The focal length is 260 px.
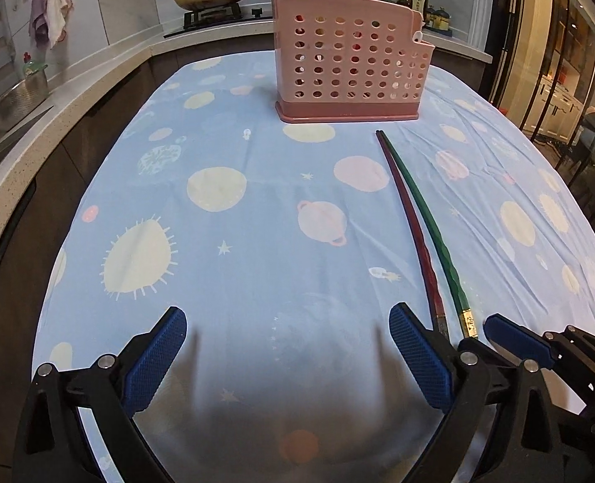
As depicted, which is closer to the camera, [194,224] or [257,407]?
[257,407]

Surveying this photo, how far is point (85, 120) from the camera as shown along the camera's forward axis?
1.061ft

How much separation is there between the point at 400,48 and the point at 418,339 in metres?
0.274

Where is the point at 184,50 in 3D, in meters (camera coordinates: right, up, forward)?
(-0.345, 0.593, 0.573)

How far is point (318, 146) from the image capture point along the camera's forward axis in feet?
0.758

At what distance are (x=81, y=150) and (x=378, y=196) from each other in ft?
1.658

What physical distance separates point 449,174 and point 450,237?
84 millimetres

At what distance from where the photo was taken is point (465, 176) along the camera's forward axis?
0.216 metres

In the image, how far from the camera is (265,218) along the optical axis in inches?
7.08

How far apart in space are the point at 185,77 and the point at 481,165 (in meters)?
0.504

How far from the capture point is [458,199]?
196 mm

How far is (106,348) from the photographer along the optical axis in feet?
0.392

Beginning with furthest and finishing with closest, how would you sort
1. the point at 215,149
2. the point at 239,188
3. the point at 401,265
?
the point at 215,149 > the point at 239,188 > the point at 401,265

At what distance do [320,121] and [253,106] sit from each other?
0.293 ft

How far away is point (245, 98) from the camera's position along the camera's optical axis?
29.8 cm

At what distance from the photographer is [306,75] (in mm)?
218

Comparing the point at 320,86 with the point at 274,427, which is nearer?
the point at 274,427

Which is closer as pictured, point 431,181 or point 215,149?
point 431,181

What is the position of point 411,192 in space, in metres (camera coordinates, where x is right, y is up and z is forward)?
(0.097, 0.041, 0.198)

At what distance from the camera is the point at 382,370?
0.398 ft

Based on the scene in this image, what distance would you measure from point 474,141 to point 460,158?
7.3 cm

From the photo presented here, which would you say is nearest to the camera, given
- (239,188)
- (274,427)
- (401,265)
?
(274,427)

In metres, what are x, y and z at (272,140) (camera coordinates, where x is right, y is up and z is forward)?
(-0.024, 0.098, 0.236)
